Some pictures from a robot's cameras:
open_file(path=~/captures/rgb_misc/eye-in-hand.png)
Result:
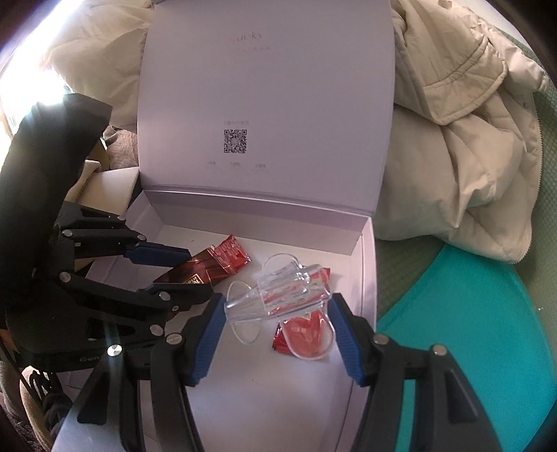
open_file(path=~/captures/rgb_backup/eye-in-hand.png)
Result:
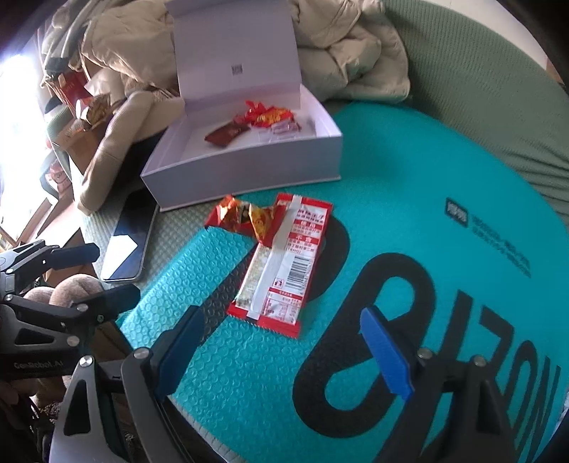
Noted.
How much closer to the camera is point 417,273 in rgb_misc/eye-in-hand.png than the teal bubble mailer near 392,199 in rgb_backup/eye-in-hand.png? 4.8 centimetres
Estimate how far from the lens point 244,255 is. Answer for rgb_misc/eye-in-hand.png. 19.2 centimetres
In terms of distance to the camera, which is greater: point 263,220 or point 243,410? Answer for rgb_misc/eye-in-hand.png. point 263,220
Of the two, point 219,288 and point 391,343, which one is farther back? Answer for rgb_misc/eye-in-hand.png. point 219,288
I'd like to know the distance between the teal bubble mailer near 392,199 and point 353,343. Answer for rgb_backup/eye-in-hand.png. 16.4 centimetres
